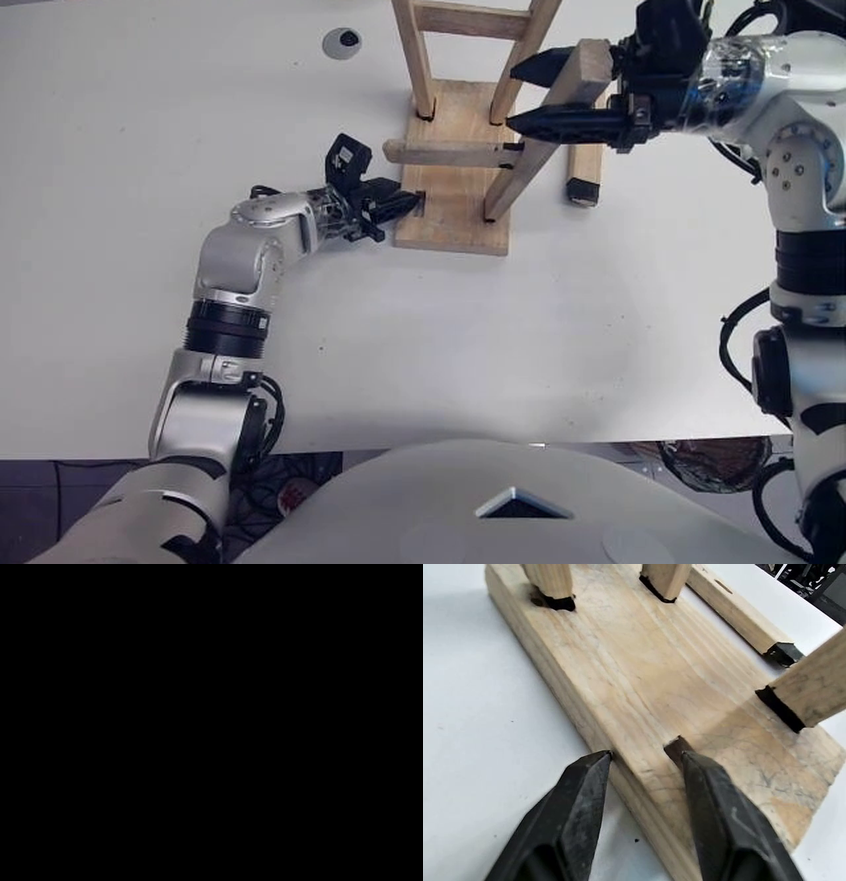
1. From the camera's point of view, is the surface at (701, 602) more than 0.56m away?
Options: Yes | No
No
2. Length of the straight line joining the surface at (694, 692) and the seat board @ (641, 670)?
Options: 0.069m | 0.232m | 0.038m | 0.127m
0.038m
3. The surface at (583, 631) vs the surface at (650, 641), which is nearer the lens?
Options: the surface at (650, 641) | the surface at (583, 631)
the surface at (583, 631)
